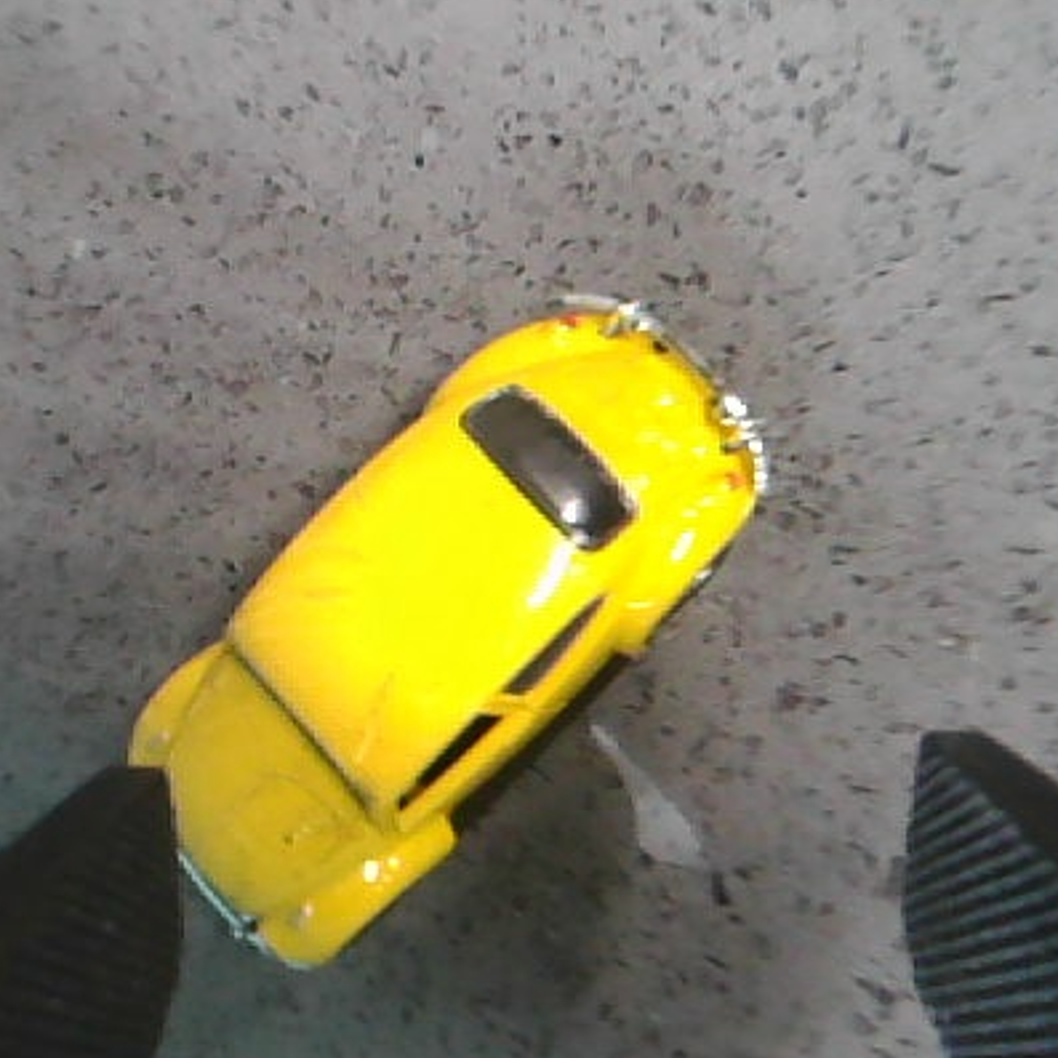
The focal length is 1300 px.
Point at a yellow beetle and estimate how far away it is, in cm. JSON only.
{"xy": [513, 547], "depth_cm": 17.3}
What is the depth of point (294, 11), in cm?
22.1
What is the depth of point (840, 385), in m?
0.192
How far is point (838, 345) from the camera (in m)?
0.192
